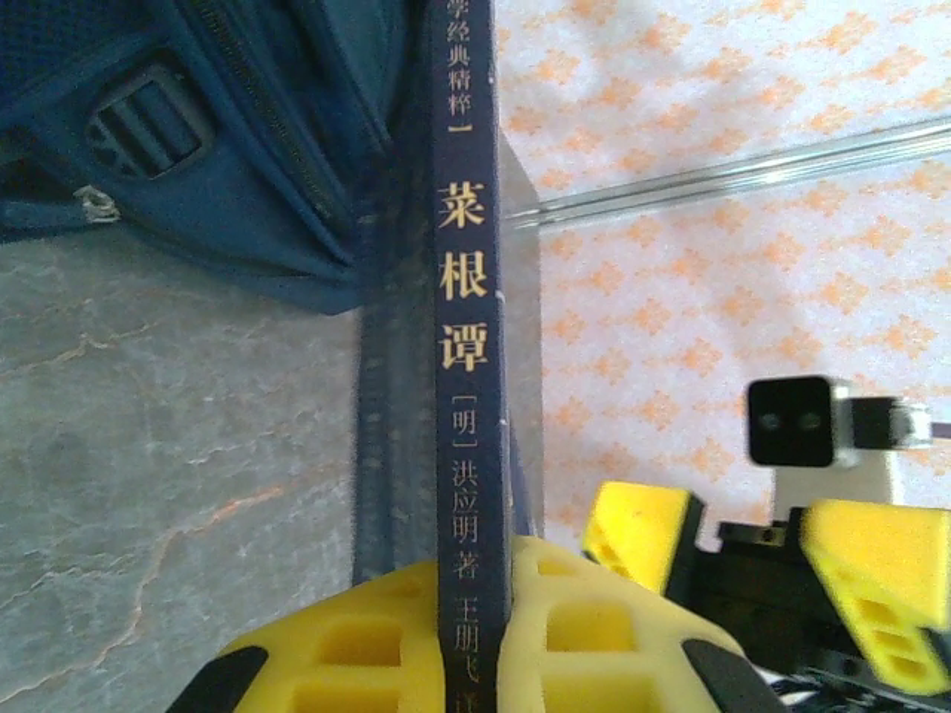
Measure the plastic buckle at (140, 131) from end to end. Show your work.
Real size ≈ 3.9 cm
Edge pixels: (97, 158), (194, 100)
Size in pixels = √((194 − 97)² + (158 − 100)²) = 113 px
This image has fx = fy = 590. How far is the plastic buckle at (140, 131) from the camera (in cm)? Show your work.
Distance = focal length × real size ÷ size in pixels = 590 × 3.9 ÷ 113 = 20.4 cm
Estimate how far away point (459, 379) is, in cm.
6.9
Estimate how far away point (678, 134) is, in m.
0.800
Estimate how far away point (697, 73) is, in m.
0.700
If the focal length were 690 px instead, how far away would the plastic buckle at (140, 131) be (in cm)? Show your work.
Distance = focal length × real size ÷ size in pixels = 690 × 3.9 ÷ 113 = 23.8 cm
